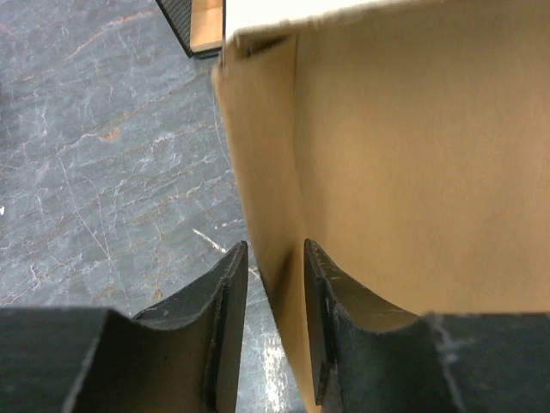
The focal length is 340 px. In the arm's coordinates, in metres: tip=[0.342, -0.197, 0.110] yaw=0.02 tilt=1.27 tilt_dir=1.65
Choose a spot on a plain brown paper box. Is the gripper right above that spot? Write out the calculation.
Plain brown paper box: at (388, 126)
Spot straight below the gripper: (303, 285)
Gap right in the picture ≈ 0.059 m
Gap up in the picture ≈ 0.072 m
Picture right, in the arm's axes = (cos(yaw), sin(yaw)) = (cos(0.02), sin(0.02)) = (1.000, 0.020)
Picture up, in the arm's axes = (-sin(yaw), cos(yaw)) = (-0.020, 1.000)
Move = gap right × picture right + gap up × picture up = 0.059 × (1.000, 0.020) + 0.072 × (-0.020, 1.000) = (0.058, 0.073) m
New position = tip + move = (0.342, -0.197) + (0.058, 0.073) = (0.400, -0.124) m
Length of the move = √(0.058² + 0.073²) = 0.093 m
Lined up (within 0.02 m)? 0.093 ≥ 0.02, so no
